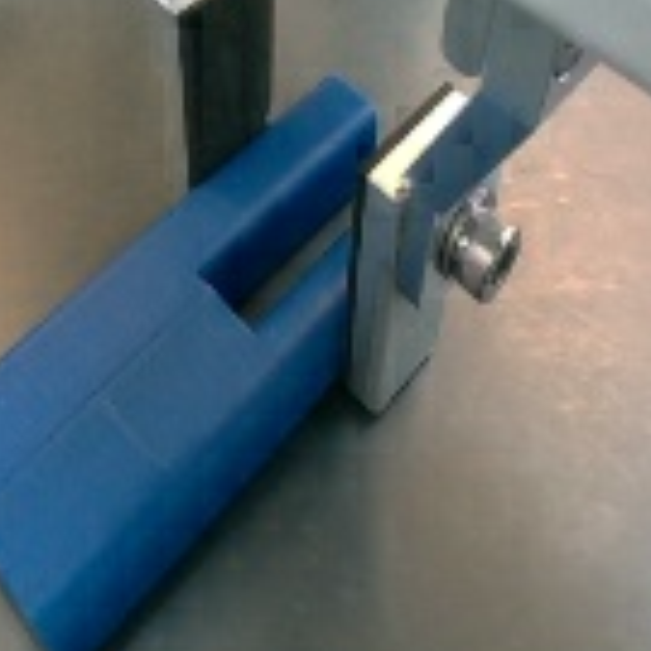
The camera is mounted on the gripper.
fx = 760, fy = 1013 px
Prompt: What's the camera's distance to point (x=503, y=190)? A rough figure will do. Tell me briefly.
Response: It's about 171 millimeters away.

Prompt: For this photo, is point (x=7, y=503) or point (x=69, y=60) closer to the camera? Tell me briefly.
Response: Point (x=7, y=503), it seems.

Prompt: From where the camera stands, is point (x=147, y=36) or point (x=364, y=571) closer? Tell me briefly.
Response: That's point (x=364, y=571).

